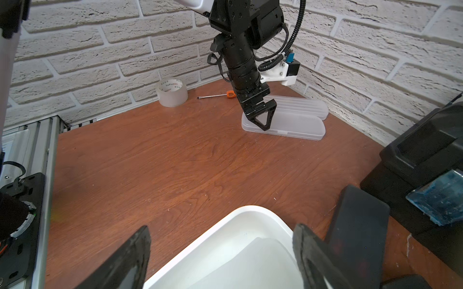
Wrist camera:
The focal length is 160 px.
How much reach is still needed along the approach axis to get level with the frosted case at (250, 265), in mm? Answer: 67mm
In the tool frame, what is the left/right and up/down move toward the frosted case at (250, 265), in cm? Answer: right by 3.6cm, down by 15.4cm
